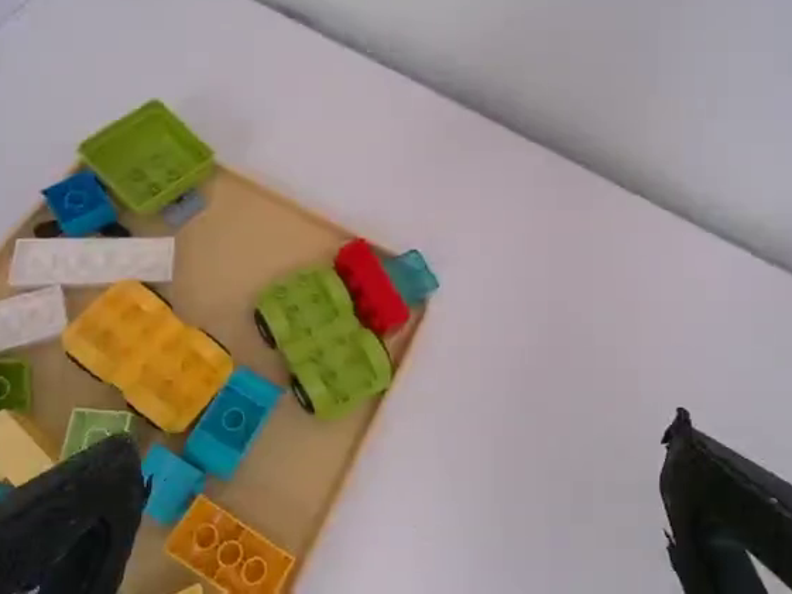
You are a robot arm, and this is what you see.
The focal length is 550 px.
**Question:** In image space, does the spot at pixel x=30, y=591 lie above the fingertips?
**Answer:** no

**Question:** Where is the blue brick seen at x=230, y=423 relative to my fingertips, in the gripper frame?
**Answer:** left: 10.2 cm, down: 15.8 cm, forward: 18.1 cm

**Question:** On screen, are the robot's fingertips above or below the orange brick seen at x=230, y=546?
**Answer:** above

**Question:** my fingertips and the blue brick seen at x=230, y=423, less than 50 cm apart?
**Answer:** yes

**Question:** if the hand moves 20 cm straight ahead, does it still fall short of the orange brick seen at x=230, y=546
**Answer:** no

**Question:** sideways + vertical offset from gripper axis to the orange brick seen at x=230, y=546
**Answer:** left: 9.5 cm, down: 20.2 cm

